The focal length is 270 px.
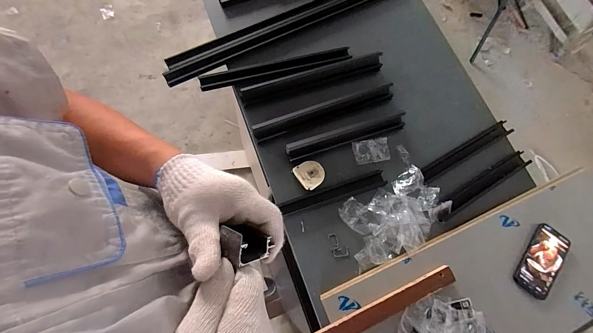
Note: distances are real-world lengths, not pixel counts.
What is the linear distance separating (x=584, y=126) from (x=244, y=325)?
7.908 feet

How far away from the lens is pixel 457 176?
0.696 metres

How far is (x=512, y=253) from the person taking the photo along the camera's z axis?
615mm

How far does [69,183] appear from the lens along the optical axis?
0.194 m

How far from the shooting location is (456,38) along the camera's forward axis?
1778mm

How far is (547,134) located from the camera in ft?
5.935

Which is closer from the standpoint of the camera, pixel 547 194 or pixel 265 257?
pixel 265 257

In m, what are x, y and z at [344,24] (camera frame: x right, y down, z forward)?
(0.145, -0.432, 0.817)

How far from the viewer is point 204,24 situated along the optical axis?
174.7cm

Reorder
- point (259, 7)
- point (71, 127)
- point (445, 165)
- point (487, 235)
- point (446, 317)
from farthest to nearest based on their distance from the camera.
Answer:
point (259, 7), point (445, 165), point (487, 235), point (446, 317), point (71, 127)

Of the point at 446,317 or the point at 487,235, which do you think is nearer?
the point at 446,317

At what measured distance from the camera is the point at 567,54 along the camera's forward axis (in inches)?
69.31

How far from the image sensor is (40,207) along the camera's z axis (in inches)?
6.84

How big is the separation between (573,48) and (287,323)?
7.898ft

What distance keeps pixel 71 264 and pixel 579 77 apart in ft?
8.566

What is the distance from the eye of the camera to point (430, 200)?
0.647 metres

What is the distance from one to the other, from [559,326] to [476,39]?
1.818m

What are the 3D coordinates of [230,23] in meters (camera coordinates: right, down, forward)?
(-0.196, -0.427, 0.802)

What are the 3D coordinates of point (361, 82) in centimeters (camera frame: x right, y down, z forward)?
(18.4, -23.8, 76.0)

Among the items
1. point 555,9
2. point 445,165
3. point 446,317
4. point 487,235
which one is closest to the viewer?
point 446,317

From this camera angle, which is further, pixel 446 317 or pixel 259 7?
pixel 259 7

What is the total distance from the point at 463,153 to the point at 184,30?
69.64 inches

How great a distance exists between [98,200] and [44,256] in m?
0.051
